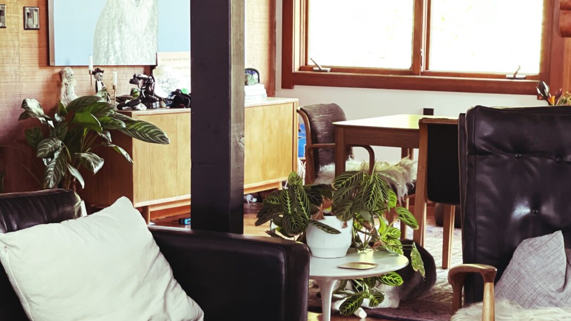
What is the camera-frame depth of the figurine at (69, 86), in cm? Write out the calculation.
Edge pixels: (64, 67), (69, 103)
Real span across the line of sight ≈ 19.6 cm
Span in pixels = sqrt((69 - 64)^2 + (103 - 67)^2) = 36 px
Focal length ≈ 1510 px
Distance = focal length * real span / span in pixels = 1510 * 19.6 / 36 = 822.1 cm
